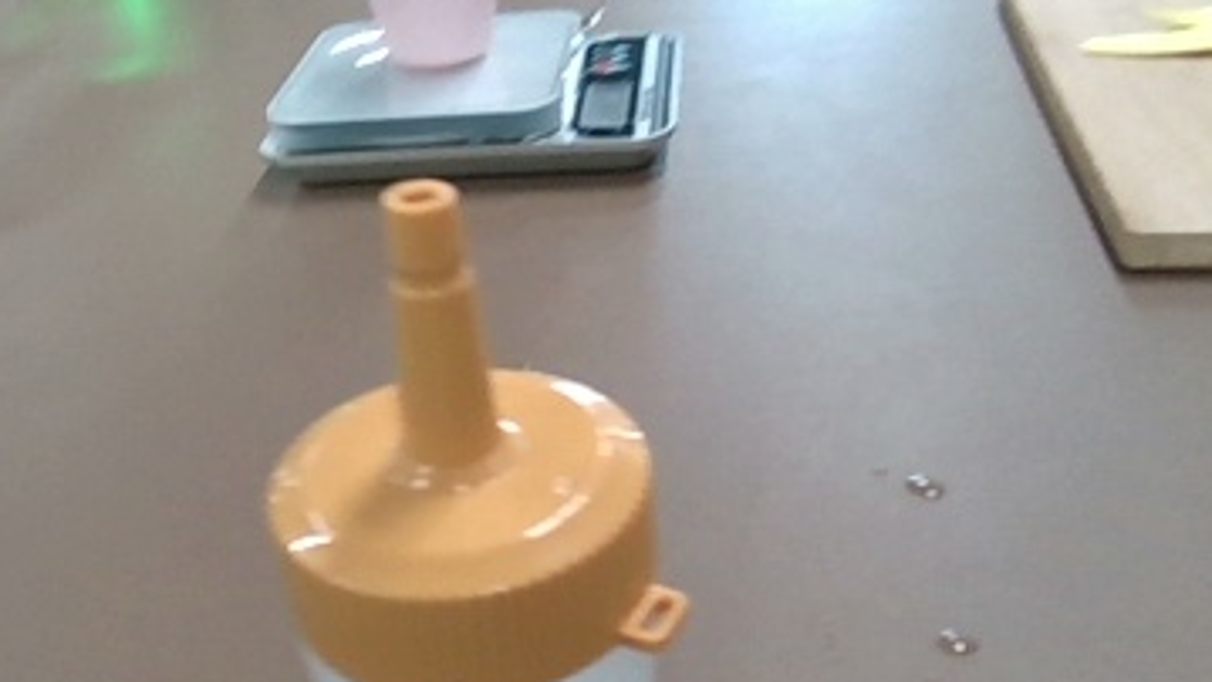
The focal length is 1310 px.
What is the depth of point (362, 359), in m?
0.512
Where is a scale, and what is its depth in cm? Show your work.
Pixel: (558, 106)
Opposite edges: (273, 103), (677, 86)
Apparent size = √((677 - 273)² + (103 - 86)²) = 404 px
Physical size ≈ 20.2 cm
Distance from the camera = focal length × physical size / apparent size = 1310 × 20.2 / 404 = 65.5 cm
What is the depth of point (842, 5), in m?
0.776
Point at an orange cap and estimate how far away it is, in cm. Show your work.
Pixel: (460, 521)
Opposite edges: (272, 491), (604, 398)
Apparent size = √((604 - 272)² + (491 - 398)²) = 345 px
Physical size ≈ 4.8 cm
Distance from the camera = focal length × physical size / apparent size = 1310 × 4.8 / 345 = 18.2 cm
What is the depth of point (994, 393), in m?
0.446
